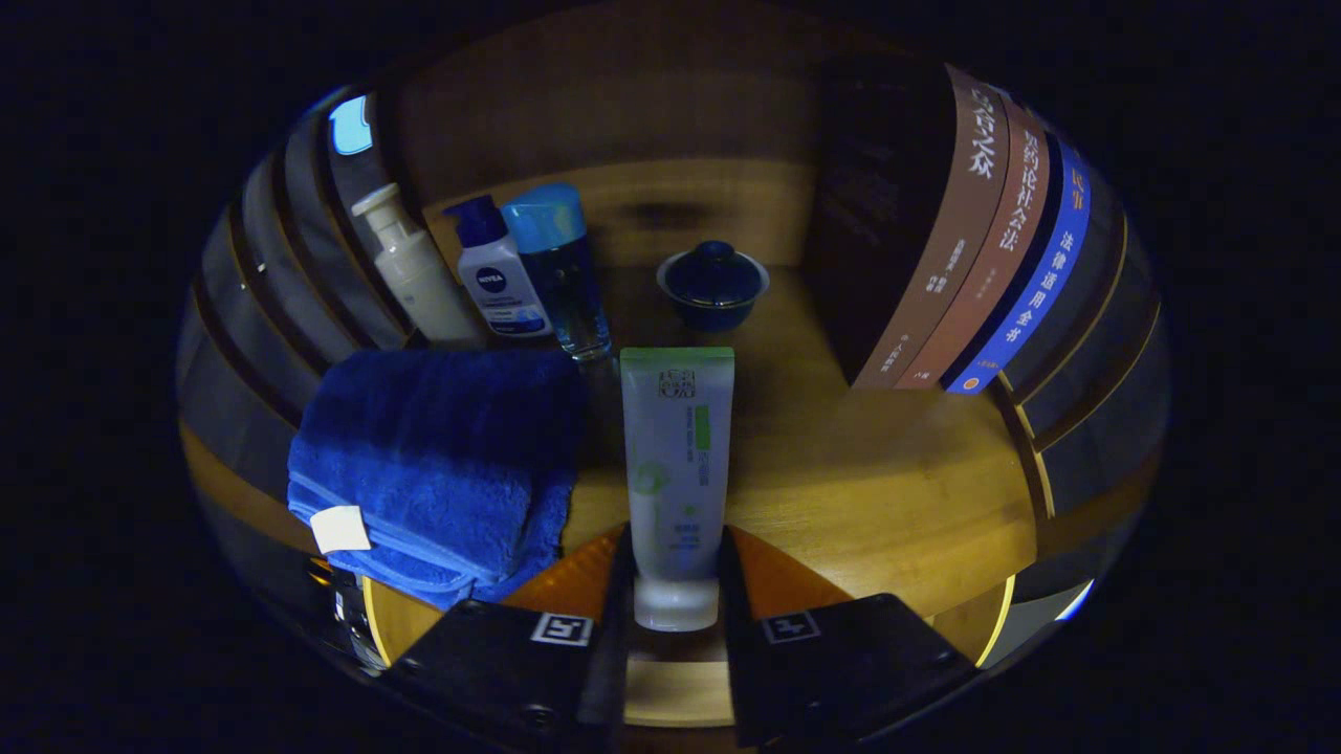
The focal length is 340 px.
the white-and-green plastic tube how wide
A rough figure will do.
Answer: Close to 3cm.
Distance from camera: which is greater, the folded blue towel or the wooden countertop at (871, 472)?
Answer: The more distant is the wooden countertop.
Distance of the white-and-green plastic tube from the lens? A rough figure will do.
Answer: It's roughly 11cm from the lens.
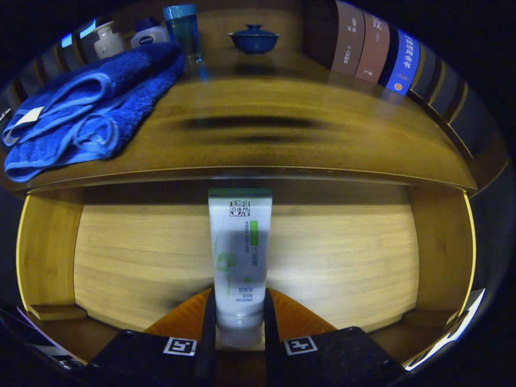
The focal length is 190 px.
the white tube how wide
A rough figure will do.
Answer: Close to 3cm.
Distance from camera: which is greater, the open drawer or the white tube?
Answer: The more distant is the open drawer.
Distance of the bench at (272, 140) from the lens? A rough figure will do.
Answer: It's roughly 9cm from the lens.
